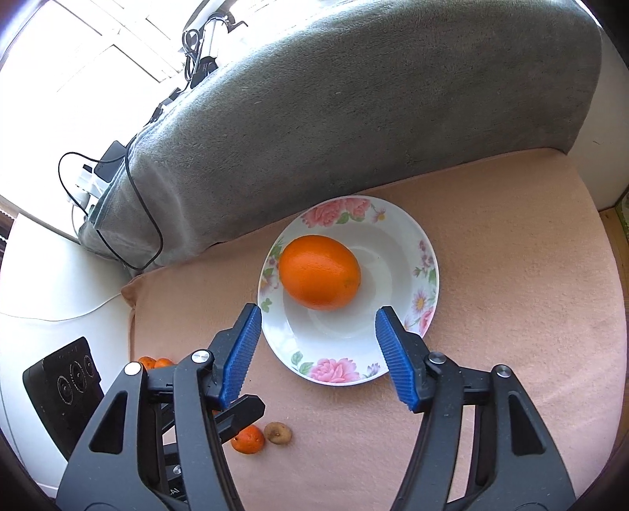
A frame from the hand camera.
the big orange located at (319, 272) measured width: 7.3 centimetres
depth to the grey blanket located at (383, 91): 13.8 centimetres
